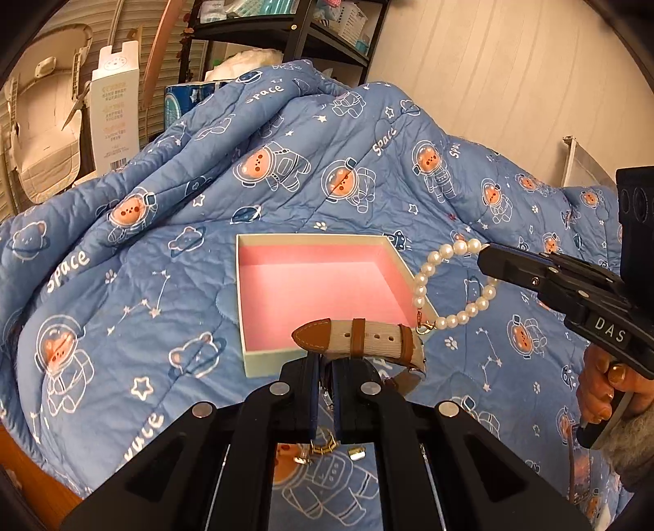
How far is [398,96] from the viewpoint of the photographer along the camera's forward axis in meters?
0.384

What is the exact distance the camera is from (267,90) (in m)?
0.343

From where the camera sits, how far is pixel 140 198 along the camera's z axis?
250 mm

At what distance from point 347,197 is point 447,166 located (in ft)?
0.784

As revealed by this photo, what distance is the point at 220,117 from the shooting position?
1.155ft

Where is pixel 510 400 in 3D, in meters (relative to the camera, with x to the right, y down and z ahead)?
(0.247, 0.168, 0.237)

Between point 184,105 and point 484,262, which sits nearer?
point 484,262

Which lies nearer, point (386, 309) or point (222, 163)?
point (386, 309)

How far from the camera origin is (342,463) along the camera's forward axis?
6.48 inches

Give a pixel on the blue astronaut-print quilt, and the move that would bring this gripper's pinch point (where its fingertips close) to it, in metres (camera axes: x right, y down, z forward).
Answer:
[163,253], offset (-0.207, -0.062, 0.140)

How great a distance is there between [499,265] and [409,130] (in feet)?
1.292

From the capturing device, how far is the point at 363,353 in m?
0.090

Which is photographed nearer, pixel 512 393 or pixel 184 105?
pixel 512 393

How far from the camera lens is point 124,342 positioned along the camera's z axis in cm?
17.8

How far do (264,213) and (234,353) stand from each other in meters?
0.235

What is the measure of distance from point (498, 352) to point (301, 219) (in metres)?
0.370

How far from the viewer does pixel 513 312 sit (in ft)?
1.146

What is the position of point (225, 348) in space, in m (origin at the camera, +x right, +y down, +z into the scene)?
(-0.097, 0.070, 0.219)
